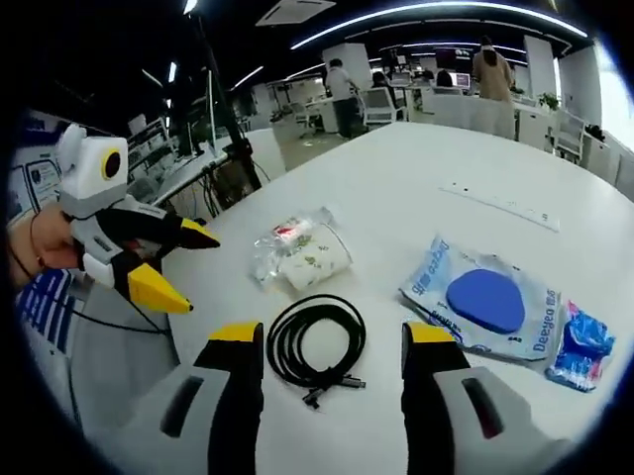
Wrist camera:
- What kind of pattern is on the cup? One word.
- Leafy
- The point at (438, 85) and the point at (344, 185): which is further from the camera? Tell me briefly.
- The point at (438, 85) sits farther back.
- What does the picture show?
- A gripper's view of a white table holding a coiled black cable, a cup, and some packets, with an office behind it.
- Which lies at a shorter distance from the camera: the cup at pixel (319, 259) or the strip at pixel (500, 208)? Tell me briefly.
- the cup
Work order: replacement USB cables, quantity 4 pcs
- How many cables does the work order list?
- The work order lists 4 pcs.
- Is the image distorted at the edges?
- Yes, it has a wide fisheye look with dark, curved corners.
